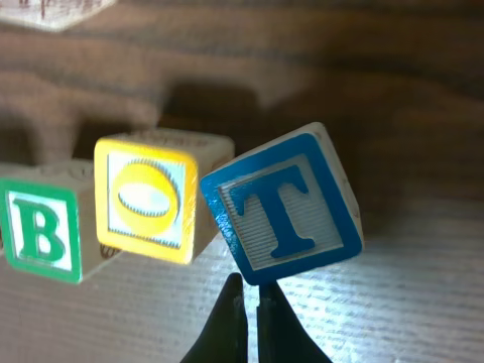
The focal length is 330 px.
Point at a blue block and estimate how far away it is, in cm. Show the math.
Pixel: (278, 195)
Opposite edges: (258, 148), (312, 268)
Span in pixels = sqrt((312 - 258)**2 + (268 - 148)**2) = 132 px
Real span ~ 3.1 cm
Distance = focal length * real span / span in pixels = 330 * 3.1 / 132 = 7.8 cm
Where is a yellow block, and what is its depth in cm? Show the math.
Pixel: (146, 177)
Opposite edges: (140, 253), (147, 145)
Span in pixels = sqrt((147 - 140)**2 + (253 - 145)**2) = 108 px
Real span ~ 3.0 cm
Distance = focal length * real span / span in pixels = 330 * 3.0 / 108 = 9.2 cm
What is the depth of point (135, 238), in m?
0.09
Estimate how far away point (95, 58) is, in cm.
11.3
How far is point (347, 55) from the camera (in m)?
0.09
